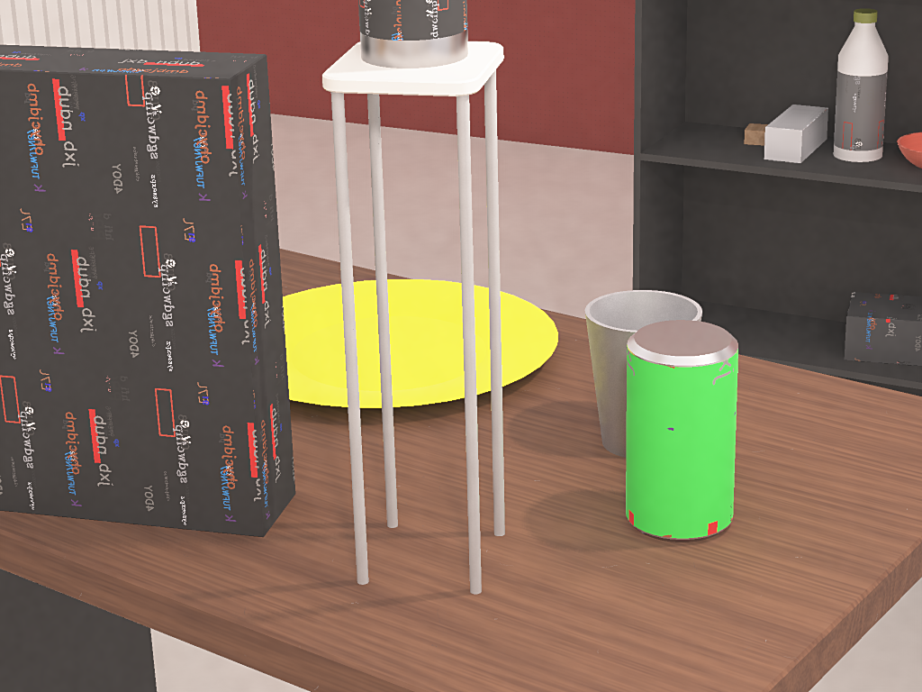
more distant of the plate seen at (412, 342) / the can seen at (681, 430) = the plate
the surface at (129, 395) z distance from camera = 1155 mm
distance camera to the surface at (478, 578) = 1096 mm
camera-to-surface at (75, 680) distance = 1904 mm
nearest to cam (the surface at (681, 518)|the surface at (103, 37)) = the surface at (681, 518)
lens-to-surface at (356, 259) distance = 3839 mm
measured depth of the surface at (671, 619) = 1067 mm
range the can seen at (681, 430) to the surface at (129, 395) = 334 mm
